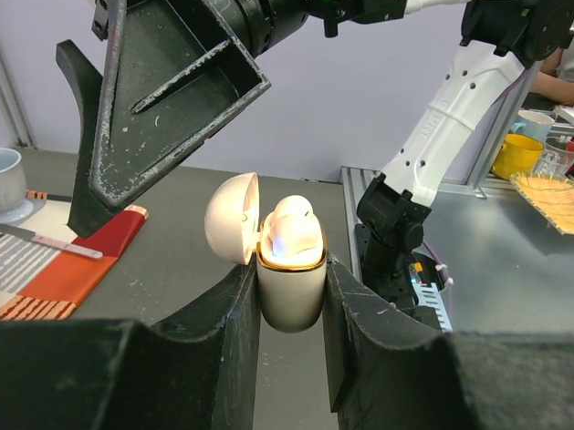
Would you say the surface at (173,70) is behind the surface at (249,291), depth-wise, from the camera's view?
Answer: Yes.
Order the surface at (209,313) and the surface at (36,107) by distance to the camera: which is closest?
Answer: The surface at (209,313).
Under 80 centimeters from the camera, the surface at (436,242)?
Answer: Yes.
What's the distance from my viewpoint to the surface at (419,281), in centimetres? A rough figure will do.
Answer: 55 centimeters.
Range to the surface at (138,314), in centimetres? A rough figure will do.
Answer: 45 centimeters.
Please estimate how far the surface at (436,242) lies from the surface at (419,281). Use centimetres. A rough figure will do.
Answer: 11 centimeters.
